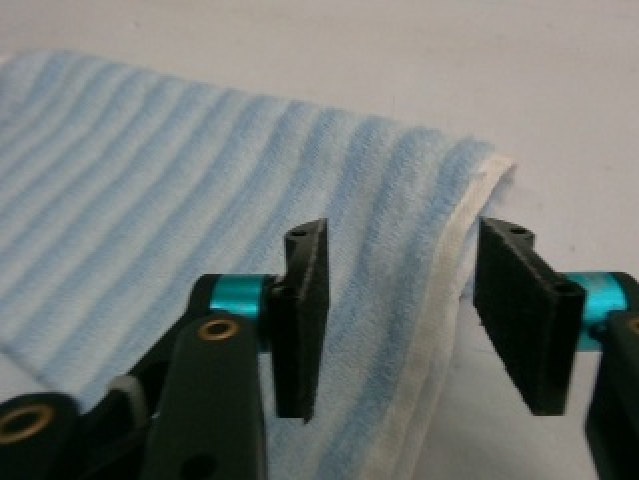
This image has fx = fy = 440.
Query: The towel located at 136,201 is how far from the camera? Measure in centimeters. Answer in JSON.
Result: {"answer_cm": 18.6}
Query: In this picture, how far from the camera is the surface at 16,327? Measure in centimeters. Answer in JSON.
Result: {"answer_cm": 16.0}
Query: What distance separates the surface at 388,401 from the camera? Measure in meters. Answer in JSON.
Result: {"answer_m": 0.118}
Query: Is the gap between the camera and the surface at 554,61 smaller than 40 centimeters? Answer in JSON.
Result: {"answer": true}
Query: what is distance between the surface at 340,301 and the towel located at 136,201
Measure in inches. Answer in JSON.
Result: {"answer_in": 4.0}
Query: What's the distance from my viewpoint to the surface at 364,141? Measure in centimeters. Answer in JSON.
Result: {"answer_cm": 16.9}
